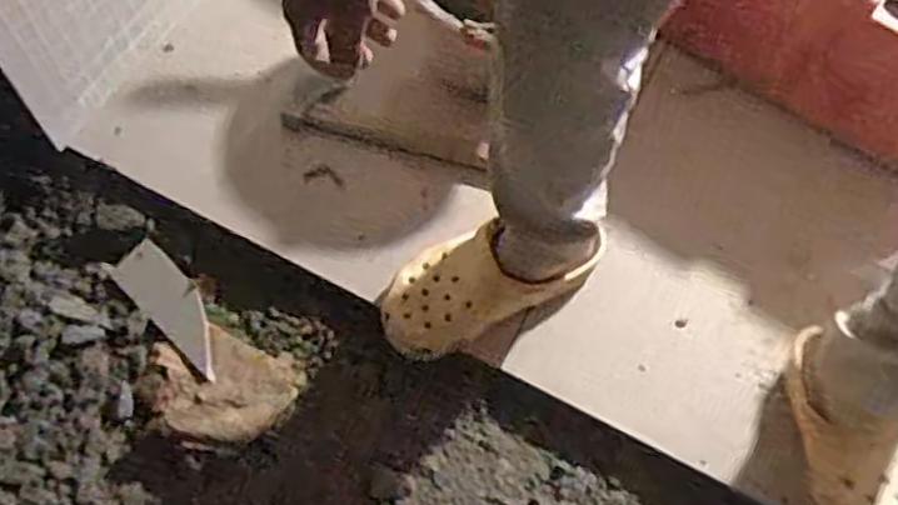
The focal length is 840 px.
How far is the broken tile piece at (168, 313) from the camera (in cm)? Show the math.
Edge pixels: (111, 267), (215, 379)
Physical size ≈ 16.9 cm
Apparent size = √((215 − 111)² + (379 − 267)²) = 153 px
Distance from the camera = focal length × physical size / apparent size = 840 × 16.9 / 153 = 92.8 cm
